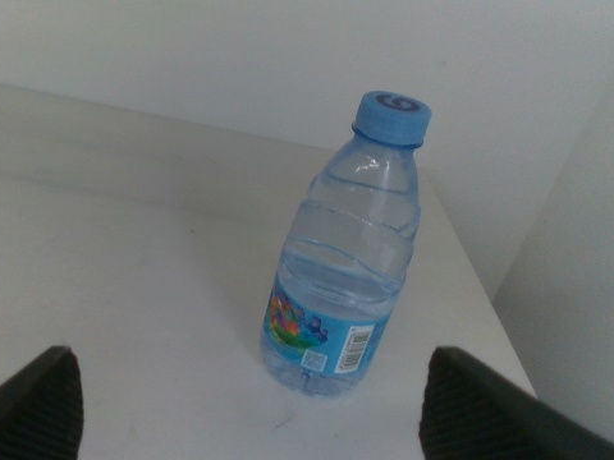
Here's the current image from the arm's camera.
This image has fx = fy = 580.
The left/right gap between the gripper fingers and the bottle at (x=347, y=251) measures 5 centimetres right.
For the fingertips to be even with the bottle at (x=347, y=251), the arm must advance 15 centimetres.
